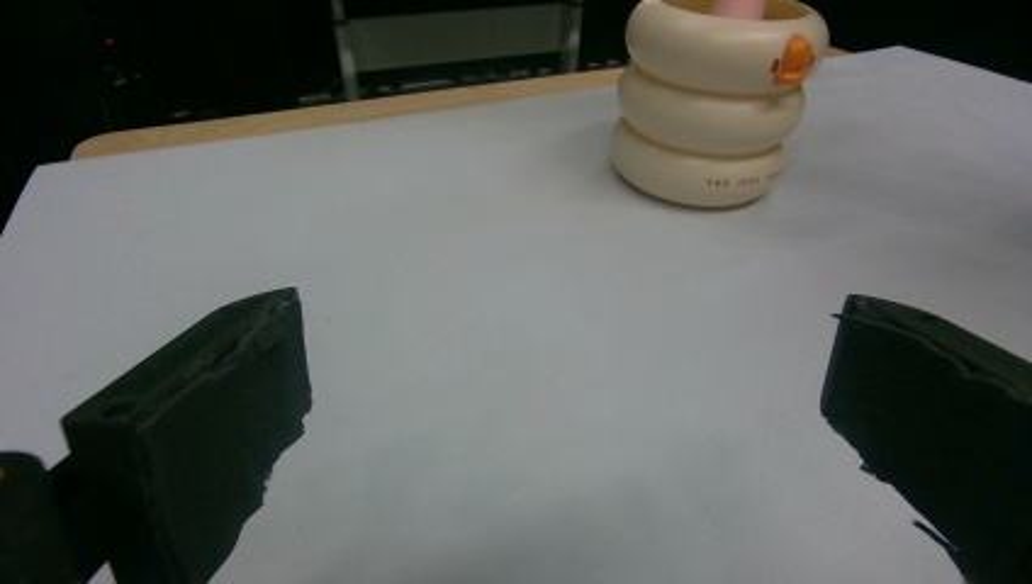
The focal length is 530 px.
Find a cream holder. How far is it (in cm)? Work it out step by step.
Location: (719, 69)
Opposite edges: (619, 88), (803, 110)
Size in pixels = sqrt((803 - 619)^2 + (110 - 88)^2) = 185 px
Real size: about 9.7 cm
Distance = focal length * real size / size in pixels = 530 * 9.7 / 185 = 27.8 cm
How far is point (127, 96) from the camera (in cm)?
136.6
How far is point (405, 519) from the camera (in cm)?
16.2
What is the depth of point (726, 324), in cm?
23.2
